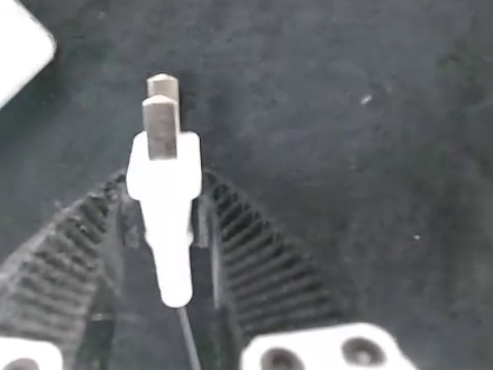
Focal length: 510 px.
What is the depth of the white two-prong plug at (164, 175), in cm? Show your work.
Actual size ≈ 5.4 cm
Edges: (164, 74), (164, 303)
Apparent size = 303 - 74 = 229 px
Depth = focal length * actual size / apparent size = 510 * 5.4 / 229 = 12.0 cm
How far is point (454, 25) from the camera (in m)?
0.108
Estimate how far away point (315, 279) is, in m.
0.089
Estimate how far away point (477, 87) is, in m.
0.112
